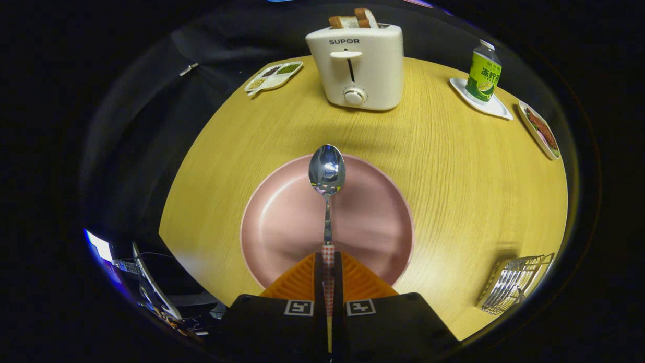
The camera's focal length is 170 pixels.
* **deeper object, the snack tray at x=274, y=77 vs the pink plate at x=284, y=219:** The snack tray.
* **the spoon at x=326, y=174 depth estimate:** 7.1 in.
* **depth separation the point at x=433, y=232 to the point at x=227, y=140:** 6.4 in.
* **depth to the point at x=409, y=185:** 7.5 in.
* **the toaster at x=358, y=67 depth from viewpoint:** 6.6 in.
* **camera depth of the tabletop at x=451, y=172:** 7.1 in.
